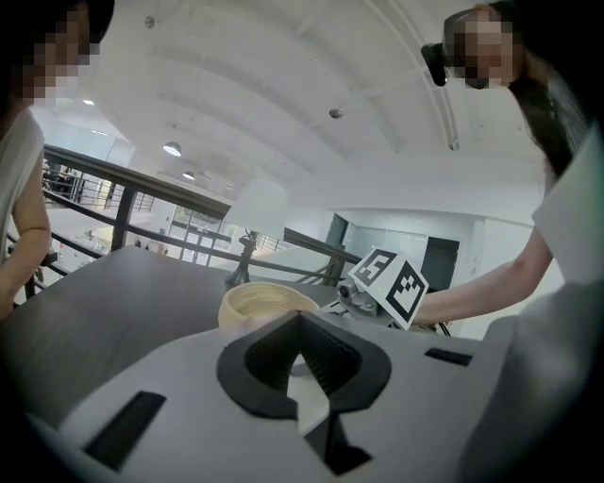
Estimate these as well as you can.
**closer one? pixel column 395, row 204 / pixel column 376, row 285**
Pixel column 376, row 285.

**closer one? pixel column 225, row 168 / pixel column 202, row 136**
Pixel column 202, row 136.

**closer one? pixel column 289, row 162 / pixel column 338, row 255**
Pixel column 338, row 255.

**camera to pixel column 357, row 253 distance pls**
4.27m.

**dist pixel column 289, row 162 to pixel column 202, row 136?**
2.68m.

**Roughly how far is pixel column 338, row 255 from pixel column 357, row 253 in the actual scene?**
3.54m.

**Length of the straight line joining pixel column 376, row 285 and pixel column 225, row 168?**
5.82m.

